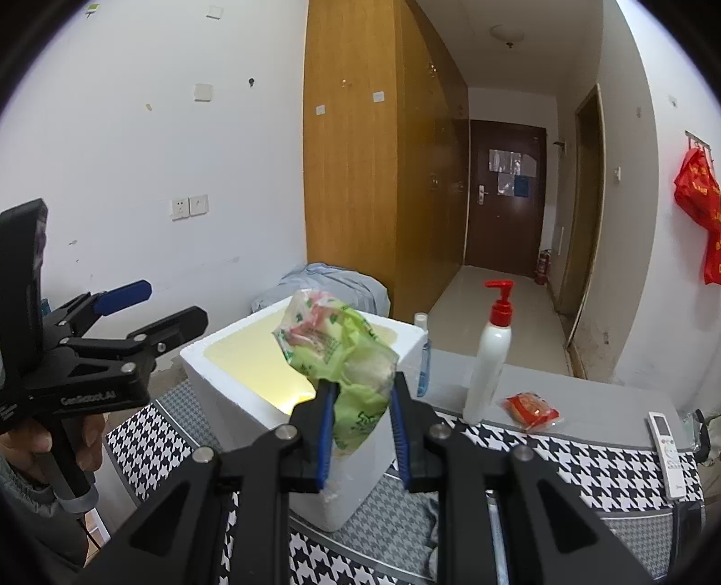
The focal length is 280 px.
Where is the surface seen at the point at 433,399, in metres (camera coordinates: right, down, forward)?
(0.111, 0.161, 0.389)

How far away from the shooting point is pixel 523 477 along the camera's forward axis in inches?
1.93

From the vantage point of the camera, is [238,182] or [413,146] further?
[413,146]

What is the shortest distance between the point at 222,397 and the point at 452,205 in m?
2.708

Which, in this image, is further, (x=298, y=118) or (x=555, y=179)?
(x=555, y=179)

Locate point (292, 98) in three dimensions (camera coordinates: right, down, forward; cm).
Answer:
(-38.5, -111.8, 128.3)

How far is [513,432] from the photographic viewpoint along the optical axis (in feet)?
1.012

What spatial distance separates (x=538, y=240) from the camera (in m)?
3.061

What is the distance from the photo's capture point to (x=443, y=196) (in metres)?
2.155

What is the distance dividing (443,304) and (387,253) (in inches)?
49.66

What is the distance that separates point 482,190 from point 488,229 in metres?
0.531

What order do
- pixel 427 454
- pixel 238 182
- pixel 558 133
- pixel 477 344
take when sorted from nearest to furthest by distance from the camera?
pixel 427 454, pixel 238 182, pixel 477 344, pixel 558 133

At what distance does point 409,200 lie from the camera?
58.38 inches

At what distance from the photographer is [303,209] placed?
160.4 centimetres

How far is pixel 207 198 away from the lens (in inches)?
40.74

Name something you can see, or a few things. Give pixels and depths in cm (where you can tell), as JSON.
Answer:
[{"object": "white pump bottle", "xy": [490, 361], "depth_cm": 29.6}, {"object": "crumpled green plastic bag", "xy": [342, 348], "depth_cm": 11.6}, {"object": "box", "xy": [234, 375]}, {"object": "small spray bottle", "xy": [423, 356]}, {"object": "remote", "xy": [666, 452]}, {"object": "red packet", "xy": [532, 409], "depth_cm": 31.5}]

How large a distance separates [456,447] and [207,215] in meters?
1.268

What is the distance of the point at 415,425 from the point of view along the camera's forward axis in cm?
7.9
